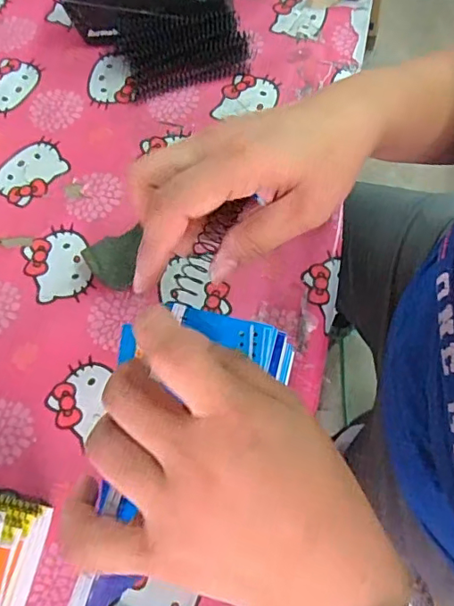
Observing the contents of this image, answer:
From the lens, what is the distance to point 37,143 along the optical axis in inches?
24.44

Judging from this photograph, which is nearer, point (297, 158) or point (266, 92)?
point (297, 158)

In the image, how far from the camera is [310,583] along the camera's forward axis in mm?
215

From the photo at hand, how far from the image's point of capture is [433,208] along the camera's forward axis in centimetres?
54.6

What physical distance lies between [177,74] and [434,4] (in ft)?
3.955

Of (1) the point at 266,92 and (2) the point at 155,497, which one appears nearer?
(2) the point at 155,497

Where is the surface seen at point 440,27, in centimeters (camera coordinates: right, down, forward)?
(66.2, -86.1, 134.3)

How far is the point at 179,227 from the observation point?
0.222 metres

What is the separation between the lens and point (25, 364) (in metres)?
0.570

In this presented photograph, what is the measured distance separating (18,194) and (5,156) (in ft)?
0.186

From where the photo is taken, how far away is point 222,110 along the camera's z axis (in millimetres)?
596

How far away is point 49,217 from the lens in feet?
1.962

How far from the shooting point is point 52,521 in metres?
0.533

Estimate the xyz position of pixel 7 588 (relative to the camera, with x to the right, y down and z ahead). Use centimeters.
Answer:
(-17.5, 22.4, 49.7)

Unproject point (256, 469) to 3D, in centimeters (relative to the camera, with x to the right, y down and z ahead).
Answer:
(1.3, 6.0, 20.9)

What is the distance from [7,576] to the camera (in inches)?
19.19

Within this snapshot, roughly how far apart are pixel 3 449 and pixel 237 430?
1.384 ft

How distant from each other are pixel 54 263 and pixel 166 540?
1.408 ft

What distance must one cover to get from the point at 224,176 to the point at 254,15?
1.670 ft

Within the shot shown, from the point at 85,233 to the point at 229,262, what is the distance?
37.9 cm
